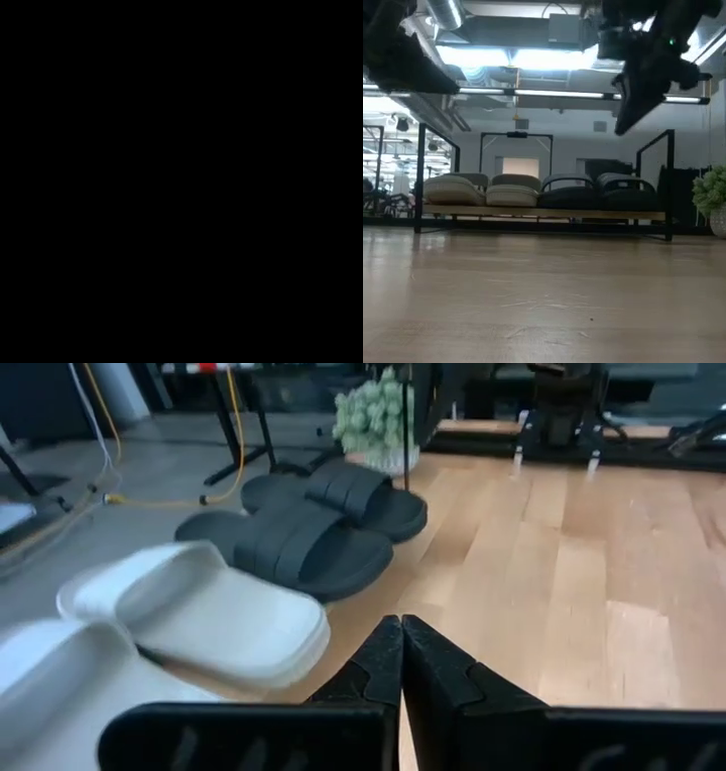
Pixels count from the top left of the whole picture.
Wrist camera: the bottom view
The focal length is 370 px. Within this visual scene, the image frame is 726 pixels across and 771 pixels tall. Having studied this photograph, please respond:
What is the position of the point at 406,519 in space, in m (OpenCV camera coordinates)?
(0.040, -0.052, 0.373)

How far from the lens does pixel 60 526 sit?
2652mm

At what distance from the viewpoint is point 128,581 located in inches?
11.21

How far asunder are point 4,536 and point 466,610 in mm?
3512

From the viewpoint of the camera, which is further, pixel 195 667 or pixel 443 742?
pixel 195 667

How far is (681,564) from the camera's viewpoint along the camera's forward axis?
1.254 ft

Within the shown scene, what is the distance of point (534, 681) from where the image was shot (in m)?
0.30

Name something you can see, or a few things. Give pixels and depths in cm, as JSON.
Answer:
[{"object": "black slides", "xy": [308, 546], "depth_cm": 31.7}, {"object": "light grey slides", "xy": [194, 618], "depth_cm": 29.5}]

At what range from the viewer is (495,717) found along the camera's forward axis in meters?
0.04

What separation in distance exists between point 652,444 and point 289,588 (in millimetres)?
601

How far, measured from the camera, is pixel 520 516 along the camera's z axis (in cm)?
48.5

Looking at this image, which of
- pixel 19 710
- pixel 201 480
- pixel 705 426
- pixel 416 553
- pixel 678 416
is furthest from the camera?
pixel 201 480

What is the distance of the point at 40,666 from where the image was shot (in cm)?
22.1

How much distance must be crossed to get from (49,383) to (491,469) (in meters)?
4.84

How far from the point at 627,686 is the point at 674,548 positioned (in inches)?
8.39

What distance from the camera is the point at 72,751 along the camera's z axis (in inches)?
8.52

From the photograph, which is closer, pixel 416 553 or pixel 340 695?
pixel 340 695

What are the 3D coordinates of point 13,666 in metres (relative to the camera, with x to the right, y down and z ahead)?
(-0.216, 0.058, 0.223)
